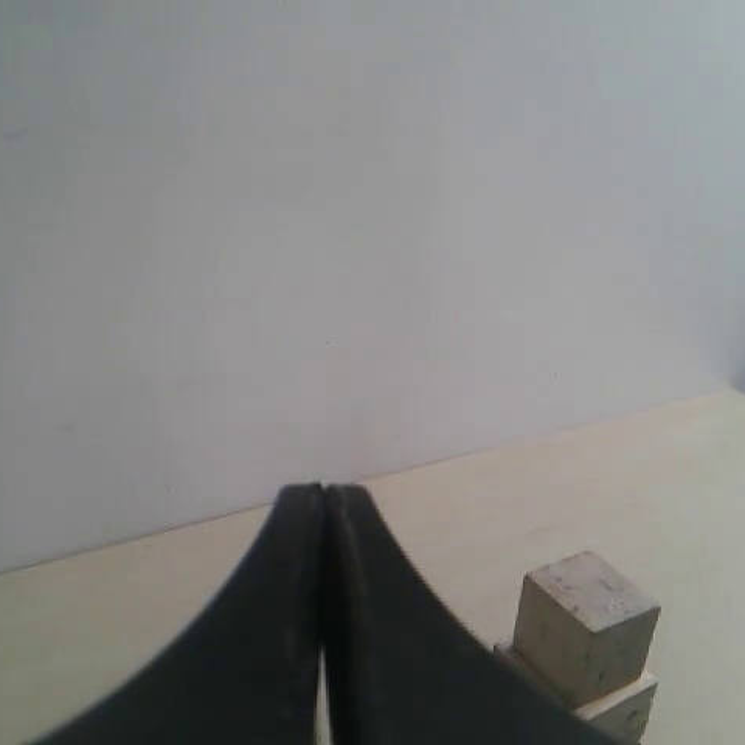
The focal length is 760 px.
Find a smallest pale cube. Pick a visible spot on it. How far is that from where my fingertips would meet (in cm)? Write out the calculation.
Where the fingertips would meet: at (333, 541), depth ≈ 12.0 cm
Smallest pale cube: at (585, 621), depth ≈ 30.1 cm
Ahead = object depth - fingertip depth = 30.1 - 12.0 = 18.1 cm
Right of the fingertips ≈ 10.1 cm
Down from the fingertips ≈ 7.9 cm
Total distance = √(ahead² + right² + down²) = √(18.1² + 10.1² + 7.9²) = 22.2 cm
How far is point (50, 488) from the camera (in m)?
0.625
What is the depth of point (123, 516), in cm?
66.9
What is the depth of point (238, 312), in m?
0.638
